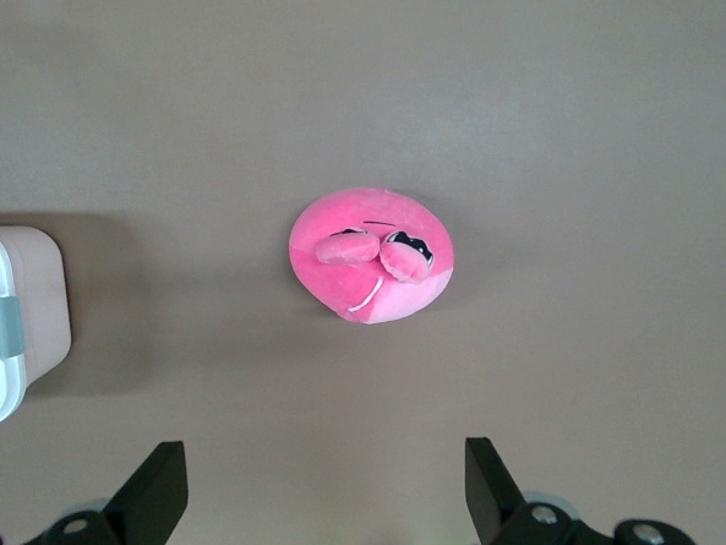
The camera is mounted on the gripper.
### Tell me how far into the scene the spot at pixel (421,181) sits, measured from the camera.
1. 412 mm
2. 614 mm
2.

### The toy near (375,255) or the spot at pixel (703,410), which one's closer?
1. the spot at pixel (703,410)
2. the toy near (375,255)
2.

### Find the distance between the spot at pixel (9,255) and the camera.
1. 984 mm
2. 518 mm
2.

